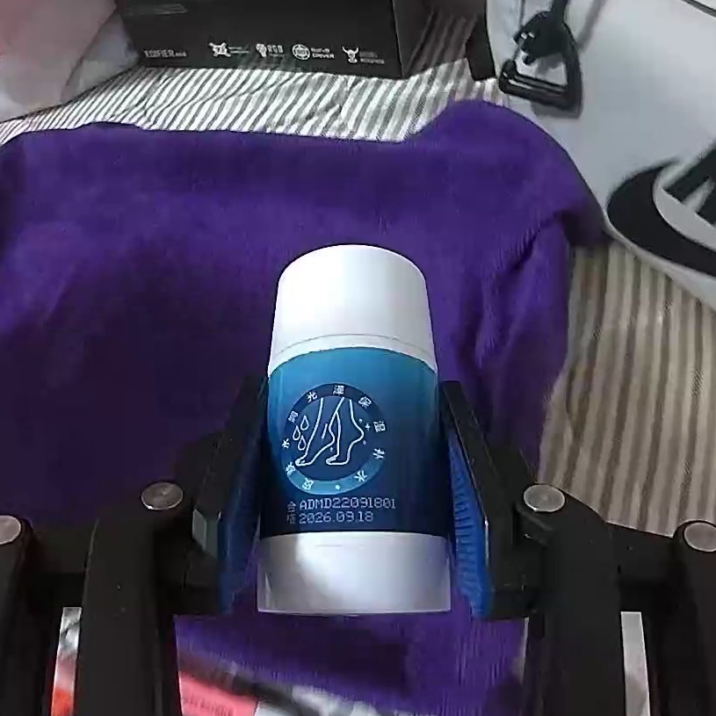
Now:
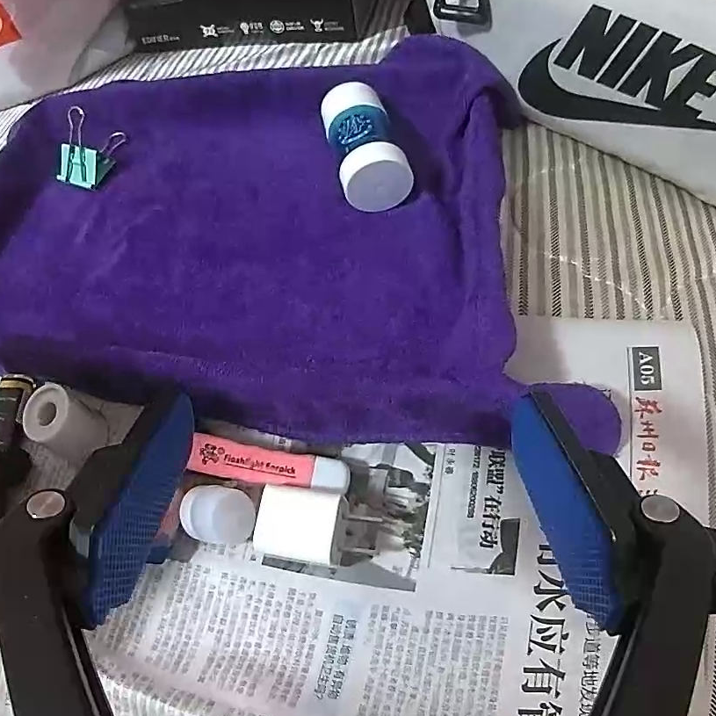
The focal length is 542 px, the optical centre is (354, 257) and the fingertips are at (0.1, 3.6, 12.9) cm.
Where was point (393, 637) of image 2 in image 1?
out of view
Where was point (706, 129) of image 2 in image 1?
out of view
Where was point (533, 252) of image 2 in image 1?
[584, 460]
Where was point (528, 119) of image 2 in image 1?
[614, 240]
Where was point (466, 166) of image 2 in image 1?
[515, 323]
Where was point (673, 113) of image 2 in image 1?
out of view
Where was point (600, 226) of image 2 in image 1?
[680, 422]
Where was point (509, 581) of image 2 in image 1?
out of view
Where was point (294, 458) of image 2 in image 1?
[234, 697]
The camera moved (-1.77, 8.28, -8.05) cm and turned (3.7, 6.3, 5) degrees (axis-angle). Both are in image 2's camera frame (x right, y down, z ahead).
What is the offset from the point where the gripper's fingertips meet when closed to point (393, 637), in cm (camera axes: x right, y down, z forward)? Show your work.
In image 1: out of view, so can't triangulate
Depth by eye: about 16.1 cm
Right of the camera: about 1.4 cm
Down from the camera: about 13.8 cm
Offset = (right, down, depth) - fingertips = (1.4, 13.8, 16.1) - (0.1, 3.6, 12.9) = (1.3, 10.2, 3.2) cm
Would closing now pinch that exact spot? no
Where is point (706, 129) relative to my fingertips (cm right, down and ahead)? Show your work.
In image 1: out of view, so can't triangulate
Depth by eye: about 22.8 cm
Right of the camera: about 17.9 cm
Down from the camera: about -6.5 cm
Offset = (right, down, depth) - fingertips = (17.9, -6.5, 22.8) - (0.1, 3.6, 12.9) = (17.8, -10.1, 9.9) cm
Would closing now pinch that exact spot? no
